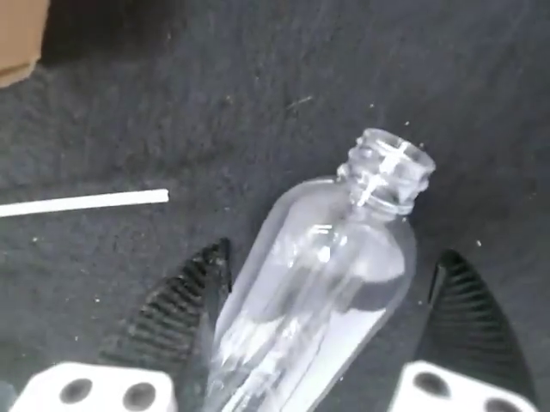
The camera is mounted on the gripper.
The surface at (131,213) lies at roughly 0.129 m from the camera.
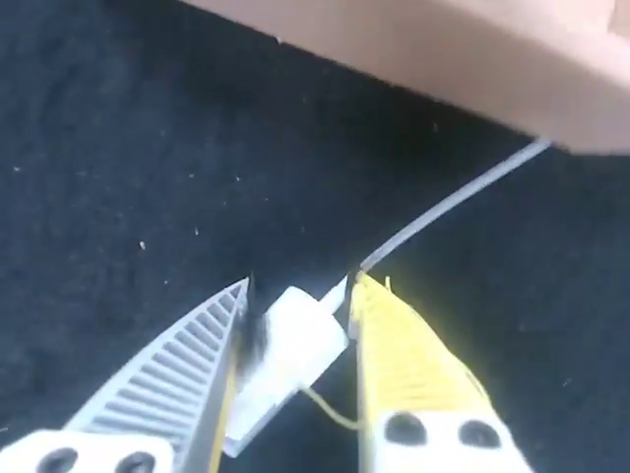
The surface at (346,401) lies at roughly 0.141 m from the camera.
